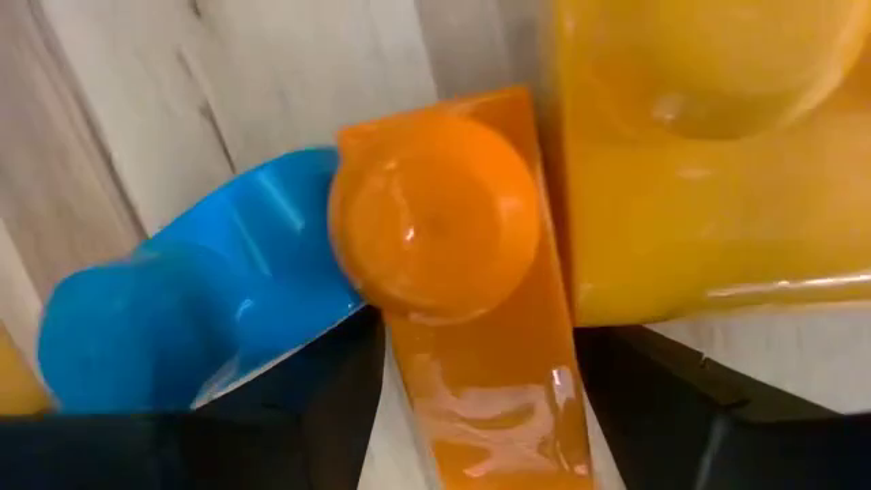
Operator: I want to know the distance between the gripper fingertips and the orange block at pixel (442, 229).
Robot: approx. 1.8 in
